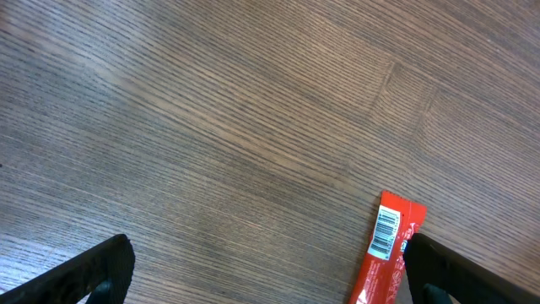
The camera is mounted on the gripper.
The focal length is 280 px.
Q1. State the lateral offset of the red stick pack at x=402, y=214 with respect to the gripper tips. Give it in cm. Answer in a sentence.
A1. The lateral shift required before the jaws line up with the red stick pack at x=402, y=214 is 8.8 cm to the right.

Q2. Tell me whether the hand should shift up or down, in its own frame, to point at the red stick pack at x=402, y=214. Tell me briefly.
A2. It's down in the gripper's frame.

